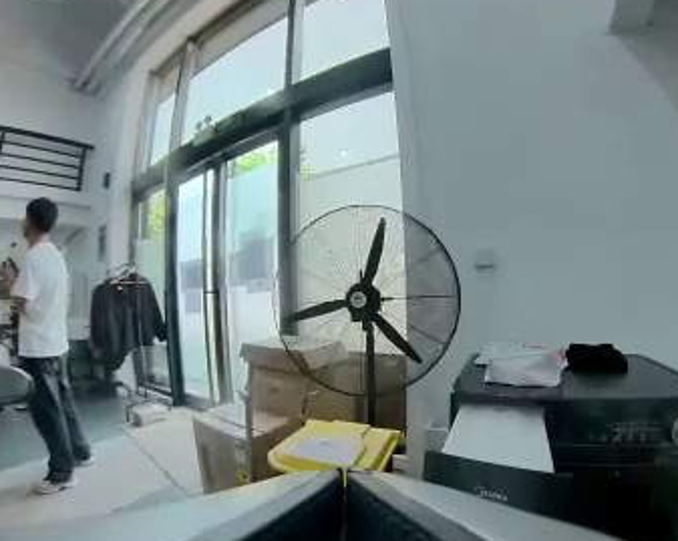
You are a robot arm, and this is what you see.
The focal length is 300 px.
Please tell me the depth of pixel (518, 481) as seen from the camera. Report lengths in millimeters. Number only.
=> 327
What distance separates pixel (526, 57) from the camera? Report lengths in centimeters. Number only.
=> 124.5
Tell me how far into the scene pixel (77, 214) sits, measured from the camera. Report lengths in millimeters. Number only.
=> 3935
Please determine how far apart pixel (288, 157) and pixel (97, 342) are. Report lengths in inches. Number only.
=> 111.1
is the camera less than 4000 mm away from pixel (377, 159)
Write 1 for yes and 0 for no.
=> 1
